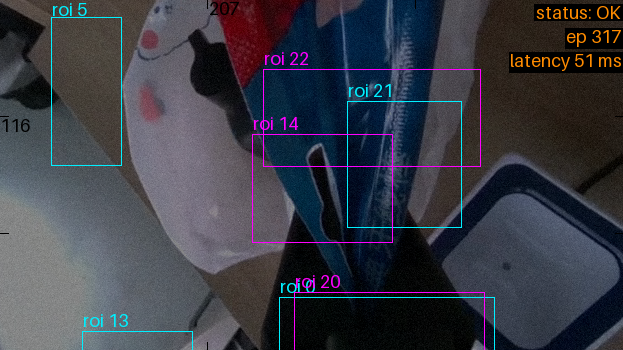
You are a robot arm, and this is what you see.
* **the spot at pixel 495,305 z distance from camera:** 17.4 cm
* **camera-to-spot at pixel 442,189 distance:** 25.2 cm
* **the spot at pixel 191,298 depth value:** 119.0 cm
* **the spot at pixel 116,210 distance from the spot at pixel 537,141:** 146.5 cm
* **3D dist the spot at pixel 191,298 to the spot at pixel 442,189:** 113.7 cm
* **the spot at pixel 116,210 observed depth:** 137.2 cm
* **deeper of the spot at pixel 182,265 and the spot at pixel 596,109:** The spot at pixel 182,265
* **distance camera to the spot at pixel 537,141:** 23.5 cm
